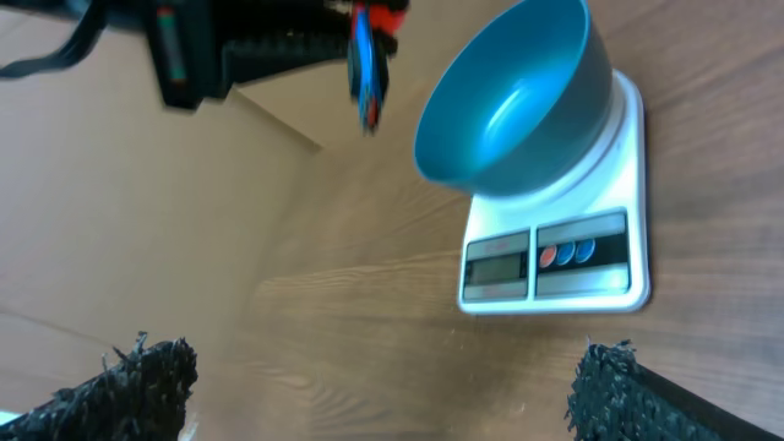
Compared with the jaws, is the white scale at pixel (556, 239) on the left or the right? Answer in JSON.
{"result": "right"}
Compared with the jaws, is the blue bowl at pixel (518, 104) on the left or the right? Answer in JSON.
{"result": "right"}
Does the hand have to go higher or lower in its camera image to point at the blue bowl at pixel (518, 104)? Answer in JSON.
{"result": "up"}
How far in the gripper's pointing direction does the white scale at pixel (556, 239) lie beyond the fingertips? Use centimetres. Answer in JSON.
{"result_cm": 19}
